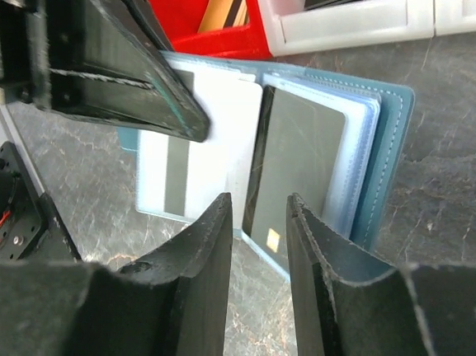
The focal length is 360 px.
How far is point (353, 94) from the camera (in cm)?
13.9
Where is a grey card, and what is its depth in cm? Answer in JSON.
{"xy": [307, 124], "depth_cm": 15.7}
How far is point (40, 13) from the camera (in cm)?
15.6
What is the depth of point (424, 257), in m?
0.210
